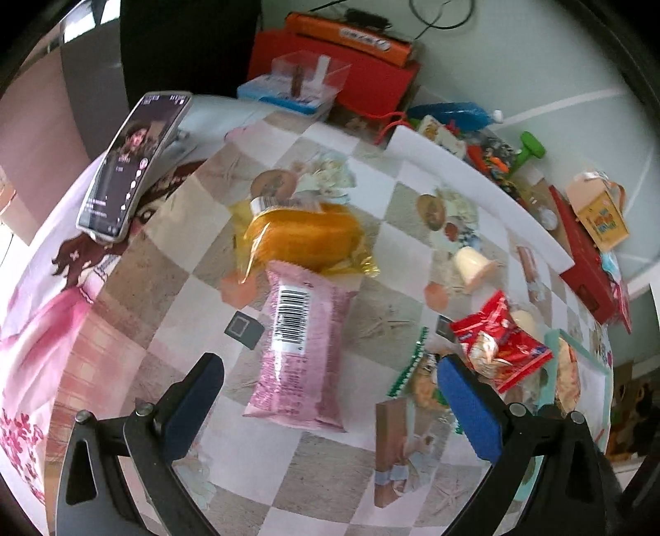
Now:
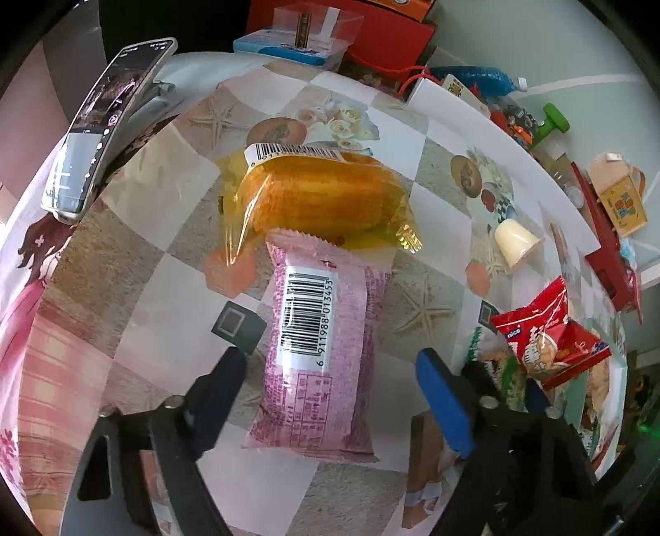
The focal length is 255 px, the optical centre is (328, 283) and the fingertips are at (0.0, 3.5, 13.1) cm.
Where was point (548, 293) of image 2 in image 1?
[491, 303]
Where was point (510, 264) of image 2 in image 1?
[466, 285]
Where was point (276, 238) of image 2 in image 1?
[272, 267]
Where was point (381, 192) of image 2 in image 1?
[348, 234]
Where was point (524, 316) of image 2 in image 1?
[472, 323]
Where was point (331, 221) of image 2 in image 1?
[312, 255]
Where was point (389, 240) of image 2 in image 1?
[356, 268]
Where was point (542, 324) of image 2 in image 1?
[485, 327]
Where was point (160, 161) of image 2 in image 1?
[186, 205]
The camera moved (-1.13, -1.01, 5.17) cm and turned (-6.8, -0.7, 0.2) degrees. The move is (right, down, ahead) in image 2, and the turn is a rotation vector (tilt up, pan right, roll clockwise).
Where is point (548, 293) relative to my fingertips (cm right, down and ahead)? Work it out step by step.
In image 1: (491, 303)
Lens distortion: too large to triangulate
Estimated depth ≈ 11.2 cm
Right of the camera ≈ 13.3 cm
Down from the camera ≈ 0.6 cm
From the fingertips = (right, down, depth) - fingertips = (13.3, 0.6, 11.2) - (0.0, 3.5, 13.1) = (13.3, -2.9, -1.9) cm
Between the fingers? no
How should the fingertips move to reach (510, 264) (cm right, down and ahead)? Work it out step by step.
In image 1: (466, 285)
Lens distortion: too large to triangulate
Estimated depth ≈ 17.1 cm
Right of the camera ≈ 15.1 cm
Down from the camera ≈ -1.6 cm
From the fingertips = (right, down, depth) - fingertips = (15.1, -1.6, 17.1) - (0.0, 3.5, 13.1) = (15.1, -5.1, 4.0) cm
Between the fingers? no
